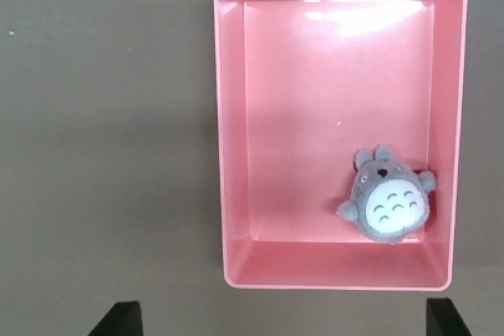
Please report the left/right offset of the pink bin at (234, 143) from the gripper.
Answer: left by 7.6 centimeters
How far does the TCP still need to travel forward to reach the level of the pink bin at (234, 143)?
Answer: approx. 37.4 centimeters
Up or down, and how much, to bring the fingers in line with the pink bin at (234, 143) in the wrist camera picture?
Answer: up by 0.4 centimeters
